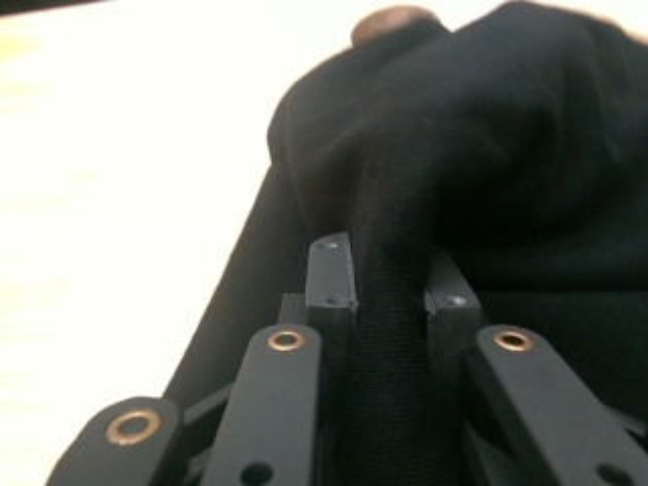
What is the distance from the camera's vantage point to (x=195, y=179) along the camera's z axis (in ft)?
0.69

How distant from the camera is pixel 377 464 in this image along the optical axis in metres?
0.07

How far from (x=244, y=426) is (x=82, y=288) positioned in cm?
16.2

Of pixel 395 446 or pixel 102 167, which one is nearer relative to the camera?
pixel 395 446

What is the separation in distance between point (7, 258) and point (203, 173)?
3.92 inches

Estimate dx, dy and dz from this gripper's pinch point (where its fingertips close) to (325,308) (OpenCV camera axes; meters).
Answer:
(-0.012, 0.005, -0.035)

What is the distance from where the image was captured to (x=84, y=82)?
0.938 feet

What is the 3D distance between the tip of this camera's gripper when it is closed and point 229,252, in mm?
85

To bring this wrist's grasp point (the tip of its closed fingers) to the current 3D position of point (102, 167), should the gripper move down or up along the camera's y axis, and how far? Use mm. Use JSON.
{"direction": "up", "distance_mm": 46}

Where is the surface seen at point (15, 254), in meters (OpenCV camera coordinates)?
(-0.145, 0.005, 0.210)

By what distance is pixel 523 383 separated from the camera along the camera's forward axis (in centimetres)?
6.0

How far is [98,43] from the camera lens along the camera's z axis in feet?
1.03

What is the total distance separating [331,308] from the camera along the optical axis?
7.7cm

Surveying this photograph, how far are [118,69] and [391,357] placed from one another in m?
0.29

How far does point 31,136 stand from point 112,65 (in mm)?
68

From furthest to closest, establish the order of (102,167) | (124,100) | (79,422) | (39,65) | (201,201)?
(39,65) → (124,100) → (102,167) → (201,201) → (79,422)

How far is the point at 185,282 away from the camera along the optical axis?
0.18 metres

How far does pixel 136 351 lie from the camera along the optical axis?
0.17 meters

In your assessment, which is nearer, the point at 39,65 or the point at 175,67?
the point at 175,67

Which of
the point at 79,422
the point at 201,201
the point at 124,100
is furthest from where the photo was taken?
the point at 124,100

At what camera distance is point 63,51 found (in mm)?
317

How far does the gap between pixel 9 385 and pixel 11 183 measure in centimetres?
12.3

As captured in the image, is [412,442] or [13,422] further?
[13,422]

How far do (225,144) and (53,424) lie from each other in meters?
0.14

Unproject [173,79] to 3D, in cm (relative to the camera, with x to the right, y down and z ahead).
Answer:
(-8.9, -9.7, 26.3)

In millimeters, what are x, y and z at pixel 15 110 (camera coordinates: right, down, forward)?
(-197, -85, 285)

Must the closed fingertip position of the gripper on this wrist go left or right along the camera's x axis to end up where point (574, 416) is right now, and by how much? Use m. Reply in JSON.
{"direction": "right", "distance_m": 0.019}
